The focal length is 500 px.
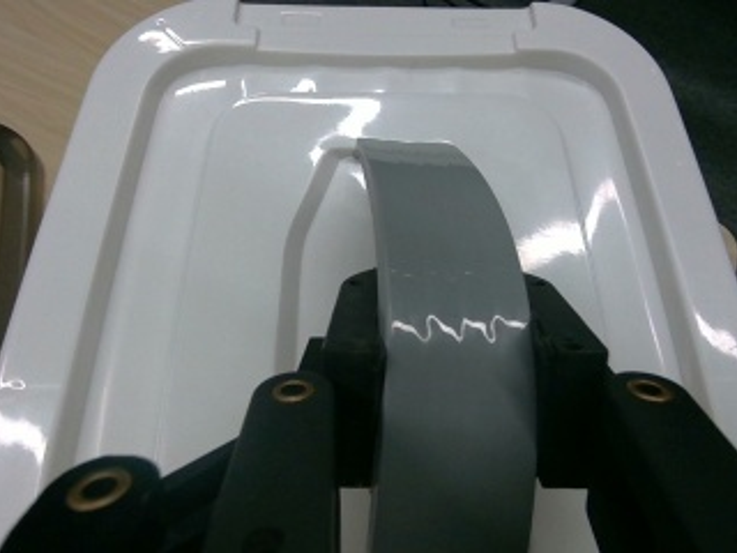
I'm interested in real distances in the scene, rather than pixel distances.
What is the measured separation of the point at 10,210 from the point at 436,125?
0.304 meters

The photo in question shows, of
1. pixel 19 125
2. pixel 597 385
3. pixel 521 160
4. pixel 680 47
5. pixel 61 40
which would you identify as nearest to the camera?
pixel 597 385

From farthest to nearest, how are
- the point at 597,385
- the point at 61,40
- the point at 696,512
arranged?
the point at 61,40, the point at 597,385, the point at 696,512

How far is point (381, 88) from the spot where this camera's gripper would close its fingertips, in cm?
11.8

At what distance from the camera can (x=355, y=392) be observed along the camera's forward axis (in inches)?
3.03

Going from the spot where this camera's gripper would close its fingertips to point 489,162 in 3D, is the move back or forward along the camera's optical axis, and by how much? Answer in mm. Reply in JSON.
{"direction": "forward", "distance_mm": 73}

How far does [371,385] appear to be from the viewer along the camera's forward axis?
7.6cm

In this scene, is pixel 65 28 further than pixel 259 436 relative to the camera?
Yes

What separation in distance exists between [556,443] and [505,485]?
11 millimetres

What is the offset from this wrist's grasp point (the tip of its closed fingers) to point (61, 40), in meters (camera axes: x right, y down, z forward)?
(-0.271, -0.203, 0.319)

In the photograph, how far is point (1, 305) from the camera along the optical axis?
31.0 centimetres

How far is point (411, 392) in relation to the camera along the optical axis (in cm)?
7.5

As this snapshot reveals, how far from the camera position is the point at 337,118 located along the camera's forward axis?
0.637 feet

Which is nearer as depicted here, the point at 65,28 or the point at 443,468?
the point at 443,468

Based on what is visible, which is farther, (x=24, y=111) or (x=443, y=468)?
(x=24, y=111)

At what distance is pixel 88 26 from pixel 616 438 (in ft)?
1.707

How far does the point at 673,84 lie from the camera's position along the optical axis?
4.482 ft

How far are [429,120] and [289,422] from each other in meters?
0.153

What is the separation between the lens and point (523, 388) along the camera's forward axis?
0.075 metres

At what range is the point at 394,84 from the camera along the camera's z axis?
0.647 feet

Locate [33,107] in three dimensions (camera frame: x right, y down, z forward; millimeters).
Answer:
(-252, -128, 392)

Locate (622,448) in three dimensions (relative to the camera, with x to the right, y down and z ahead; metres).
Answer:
(0.033, 0.022, 0.062)

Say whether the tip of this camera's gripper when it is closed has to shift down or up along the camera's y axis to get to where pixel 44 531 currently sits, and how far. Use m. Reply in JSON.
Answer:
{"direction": "down", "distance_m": 0.020}

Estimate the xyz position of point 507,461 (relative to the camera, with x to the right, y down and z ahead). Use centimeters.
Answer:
(2.1, 2.7, 7.3)

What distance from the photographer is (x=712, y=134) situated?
126.8 cm
